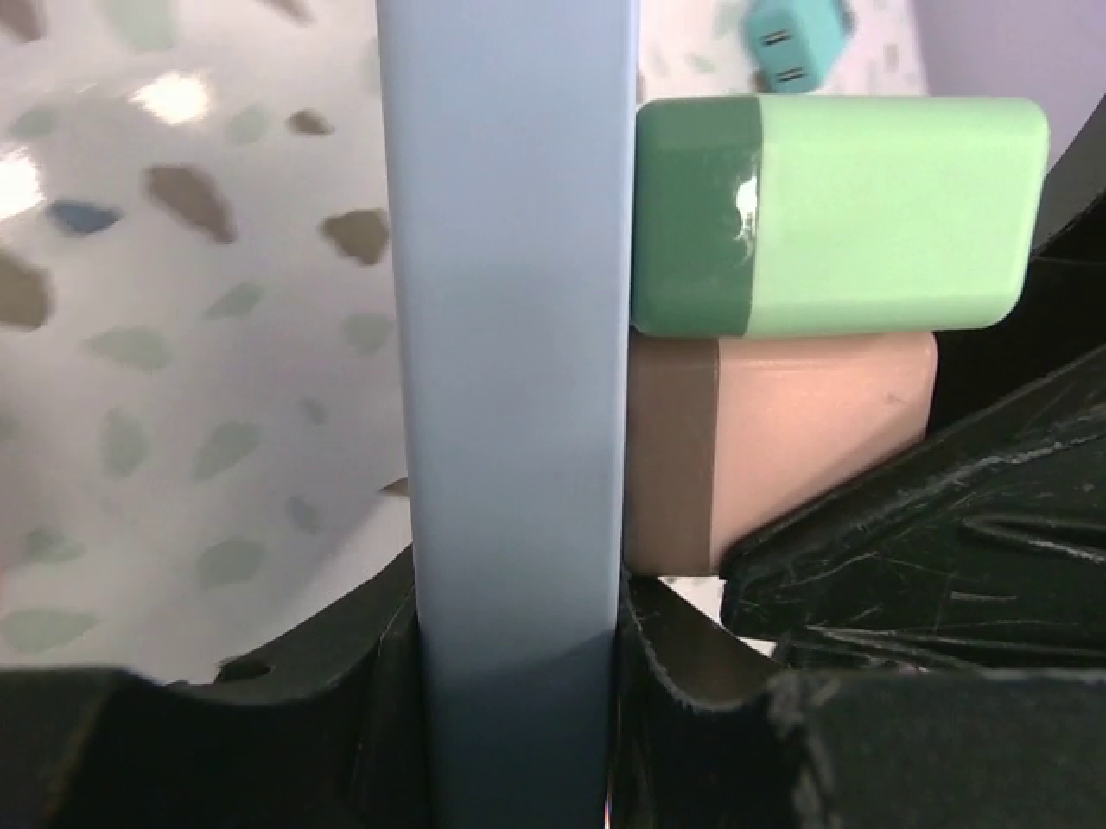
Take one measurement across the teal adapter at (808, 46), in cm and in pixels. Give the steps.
Actual size ≈ 4.6 cm
Edges: (745, 46), (845, 46)
Size in the image = 845 - 745 = 100 px
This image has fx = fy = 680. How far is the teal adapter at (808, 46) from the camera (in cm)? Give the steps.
Depth = focal length * actual size / size in the image = 680 * 4.6 / 100 = 31.3 cm
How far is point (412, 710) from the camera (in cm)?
8.3
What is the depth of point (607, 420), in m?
0.08
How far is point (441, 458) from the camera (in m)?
0.08
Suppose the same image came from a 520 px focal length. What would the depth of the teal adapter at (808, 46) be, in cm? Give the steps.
Depth = focal length * actual size / size in the image = 520 * 4.6 / 100 = 23.9 cm
